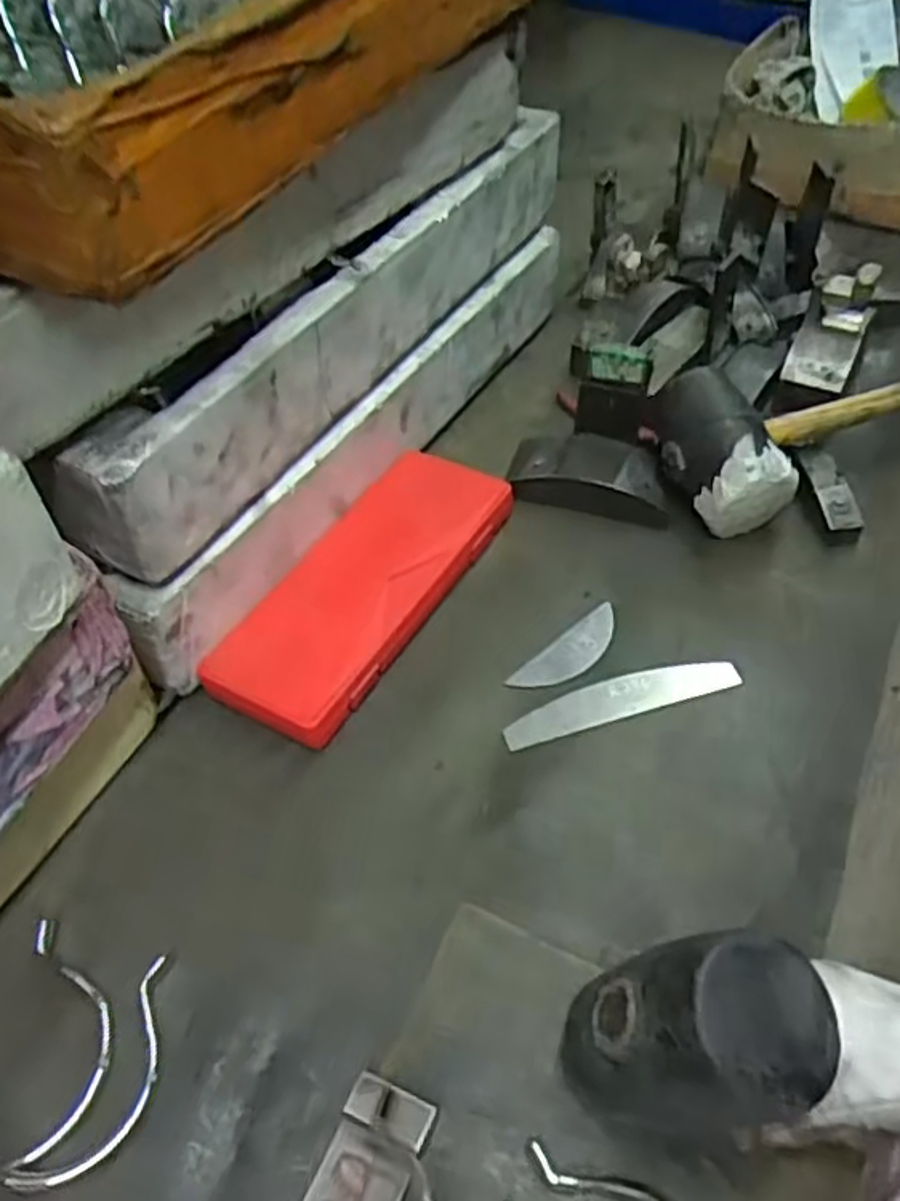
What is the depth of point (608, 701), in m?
0.57
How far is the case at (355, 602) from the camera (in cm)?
62.3
